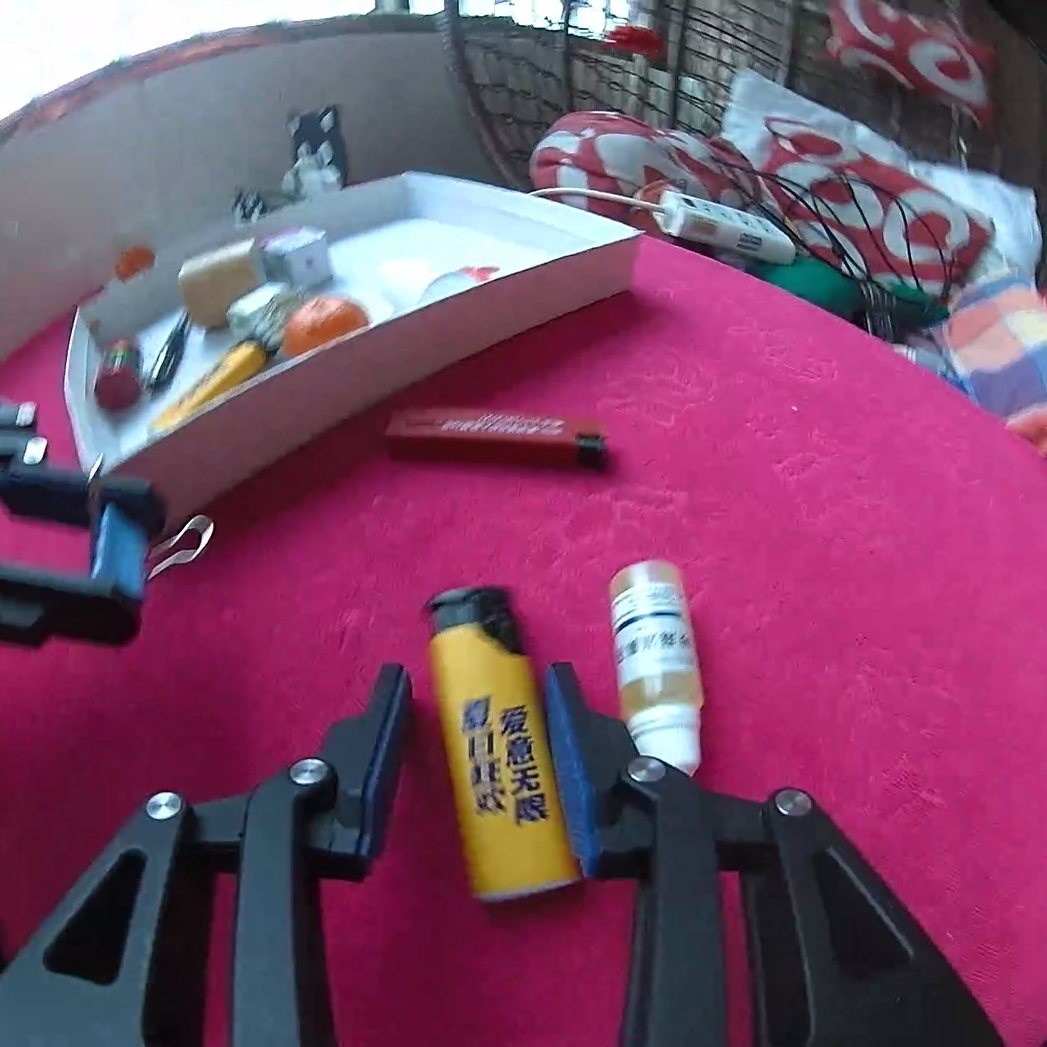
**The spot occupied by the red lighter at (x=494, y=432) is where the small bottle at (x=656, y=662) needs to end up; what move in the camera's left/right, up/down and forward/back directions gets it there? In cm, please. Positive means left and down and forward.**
[3.2, -5.9, 5.4]

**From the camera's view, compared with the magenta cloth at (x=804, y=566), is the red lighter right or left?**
left

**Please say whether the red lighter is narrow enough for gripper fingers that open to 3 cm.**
Yes

